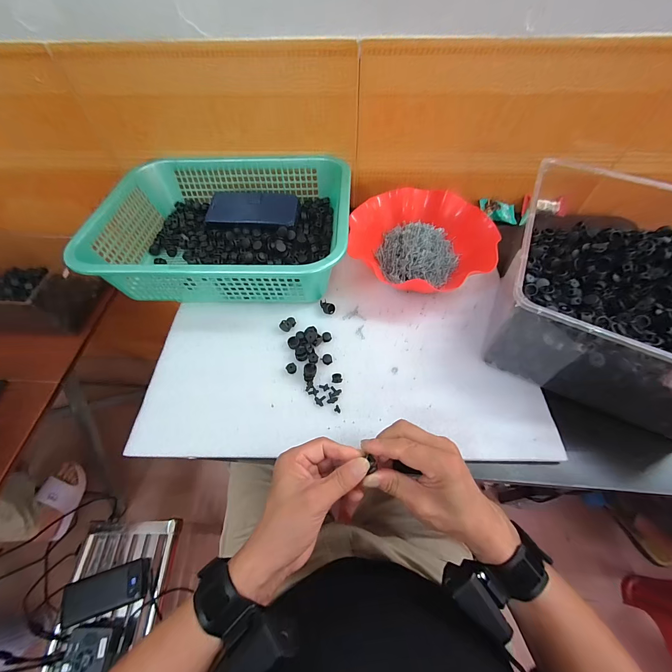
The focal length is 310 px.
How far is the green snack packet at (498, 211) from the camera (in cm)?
59.3
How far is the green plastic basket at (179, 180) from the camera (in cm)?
51.2
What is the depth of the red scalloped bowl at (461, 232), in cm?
51.3
